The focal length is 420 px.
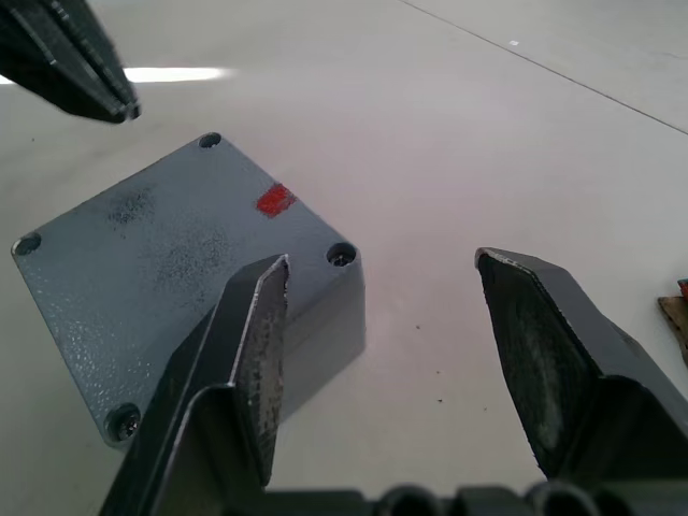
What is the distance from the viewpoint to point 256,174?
13.7 centimetres

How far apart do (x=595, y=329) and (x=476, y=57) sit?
0.24m

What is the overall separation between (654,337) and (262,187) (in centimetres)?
14.8

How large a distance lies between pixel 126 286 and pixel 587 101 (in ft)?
0.79

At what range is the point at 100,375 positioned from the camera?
100 mm

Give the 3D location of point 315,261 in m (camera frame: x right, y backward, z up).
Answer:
(-0.008, -0.114, -0.002)

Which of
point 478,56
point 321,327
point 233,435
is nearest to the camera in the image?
point 233,435

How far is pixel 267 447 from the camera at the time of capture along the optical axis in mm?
70

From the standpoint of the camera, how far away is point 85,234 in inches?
4.95

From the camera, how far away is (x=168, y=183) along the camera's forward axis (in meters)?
0.14

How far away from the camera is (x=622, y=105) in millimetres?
225

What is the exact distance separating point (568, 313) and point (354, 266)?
0.06 meters

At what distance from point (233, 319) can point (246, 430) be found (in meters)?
0.02

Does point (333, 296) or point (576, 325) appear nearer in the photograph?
point (576, 325)

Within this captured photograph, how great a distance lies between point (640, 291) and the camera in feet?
0.52

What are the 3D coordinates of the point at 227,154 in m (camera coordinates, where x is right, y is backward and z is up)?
(-0.040, -0.144, 0.034)

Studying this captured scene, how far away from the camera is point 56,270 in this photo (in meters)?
0.12

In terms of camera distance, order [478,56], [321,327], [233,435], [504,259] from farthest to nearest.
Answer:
1. [478,56]
2. [321,327]
3. [504,259]
4. [233,435]

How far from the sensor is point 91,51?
0.356ft

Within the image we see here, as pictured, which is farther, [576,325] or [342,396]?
[342,396]

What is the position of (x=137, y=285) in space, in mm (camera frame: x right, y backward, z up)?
(-57, -115, -9)

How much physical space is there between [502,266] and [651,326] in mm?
107
